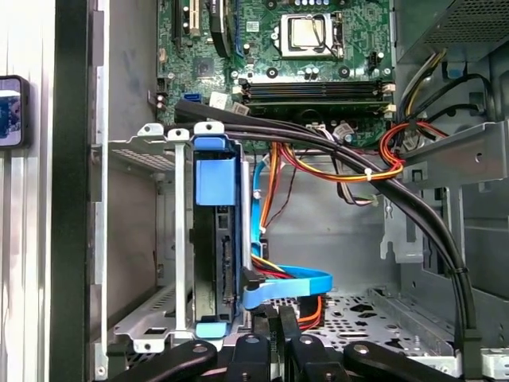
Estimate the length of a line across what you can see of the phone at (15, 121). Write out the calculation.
True span ≈ 7.8 cm
Edge pixels: (15, 76), (15, 147)
Span in the image = 147 - 76 = 71 px
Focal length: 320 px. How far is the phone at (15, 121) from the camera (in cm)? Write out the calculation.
Depth = focal length * true span / span in the image = 320 * 7.8 / 71 = 35.2 cm
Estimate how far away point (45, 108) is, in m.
0.343
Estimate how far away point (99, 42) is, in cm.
17.5
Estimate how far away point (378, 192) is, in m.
0.298
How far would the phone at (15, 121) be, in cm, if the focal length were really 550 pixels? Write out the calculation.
Depth = focal length * true span / span in the image = 550 * 7.8 / 71 = 60.4 cm
